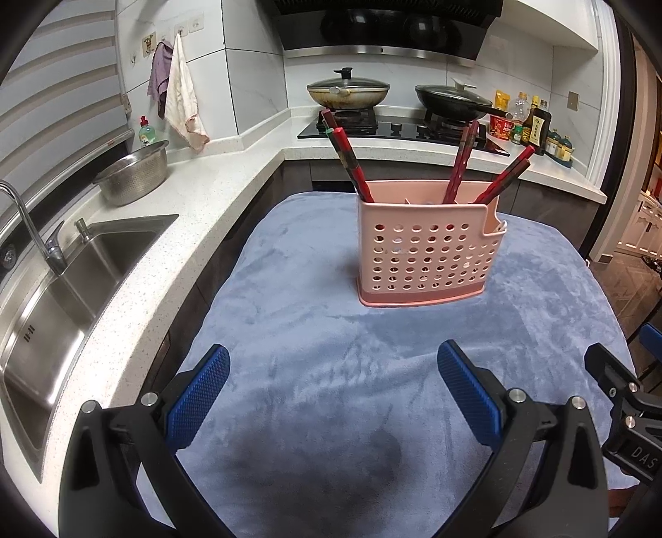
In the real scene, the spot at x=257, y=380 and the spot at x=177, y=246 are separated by 26.4 cm, point to point.
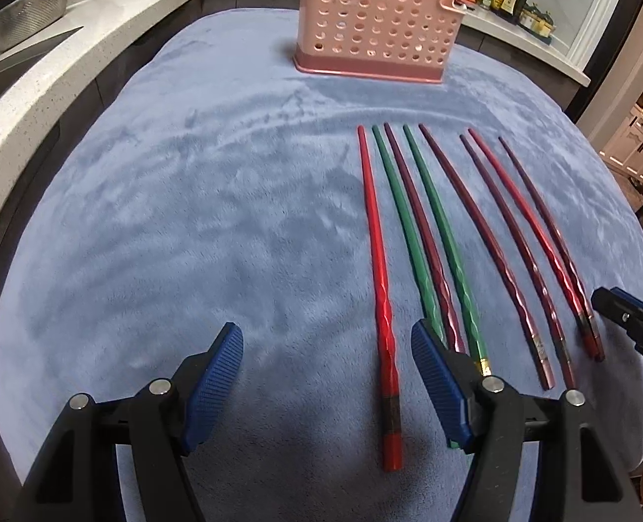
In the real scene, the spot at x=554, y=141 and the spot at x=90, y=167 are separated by 51.5 cm, point to point.
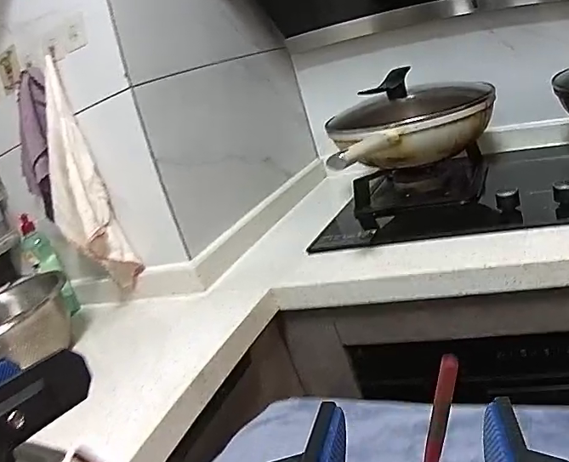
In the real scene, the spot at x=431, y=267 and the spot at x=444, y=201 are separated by 23.5 cm, point to point.
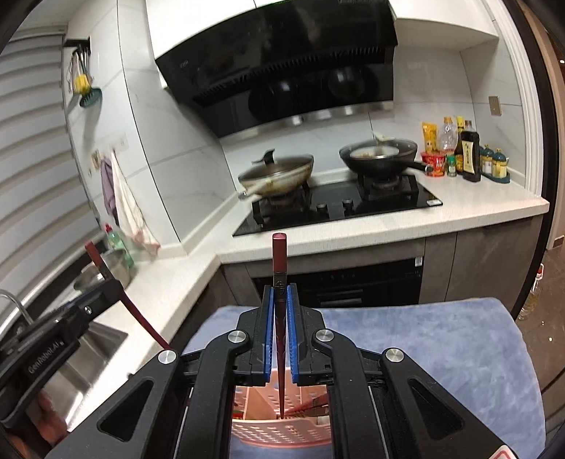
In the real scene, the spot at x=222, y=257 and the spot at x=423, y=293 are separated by 73.1 cm, point to point.
